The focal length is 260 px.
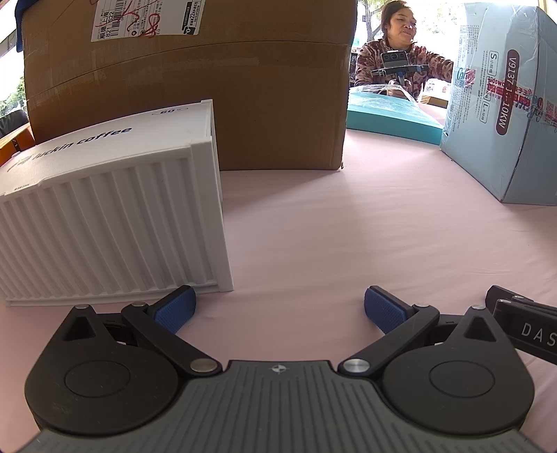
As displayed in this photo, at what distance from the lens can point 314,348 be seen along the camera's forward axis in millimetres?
130

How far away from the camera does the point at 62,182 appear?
92 millimetres

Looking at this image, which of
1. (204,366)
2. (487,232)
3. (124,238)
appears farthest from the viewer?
(487,232)

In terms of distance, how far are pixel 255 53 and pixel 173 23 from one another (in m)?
0.09

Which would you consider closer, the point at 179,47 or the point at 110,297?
the point at 110,297

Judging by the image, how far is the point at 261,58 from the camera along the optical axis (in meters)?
0.21

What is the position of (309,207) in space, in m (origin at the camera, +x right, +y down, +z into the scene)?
(0.027, -0.018, 0.234)

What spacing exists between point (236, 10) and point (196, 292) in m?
0.24

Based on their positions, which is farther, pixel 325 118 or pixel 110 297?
pixel 325 118

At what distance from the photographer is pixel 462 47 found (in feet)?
0.83

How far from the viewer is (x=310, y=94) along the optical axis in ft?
0.77

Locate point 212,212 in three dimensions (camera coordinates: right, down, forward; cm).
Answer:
(-3.2, -0.7, 12.2)

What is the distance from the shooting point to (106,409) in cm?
3.8

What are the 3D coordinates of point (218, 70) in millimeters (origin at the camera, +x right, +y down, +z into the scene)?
(-58, -150, 214)

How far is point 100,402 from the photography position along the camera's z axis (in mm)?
40

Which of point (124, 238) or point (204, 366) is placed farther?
point (124, 238)

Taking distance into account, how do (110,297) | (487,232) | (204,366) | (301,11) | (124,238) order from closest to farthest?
(204,366) → (124,238) → (110,297) → (301,11) → (487,232)

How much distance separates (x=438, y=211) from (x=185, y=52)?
0.978 ft

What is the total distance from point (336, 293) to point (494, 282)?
0.14 metres

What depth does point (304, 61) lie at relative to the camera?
8.30 inches

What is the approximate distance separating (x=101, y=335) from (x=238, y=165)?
0.25 metres

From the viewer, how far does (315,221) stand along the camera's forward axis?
21.9 centimetres

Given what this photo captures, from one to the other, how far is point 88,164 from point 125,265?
6.4 cm
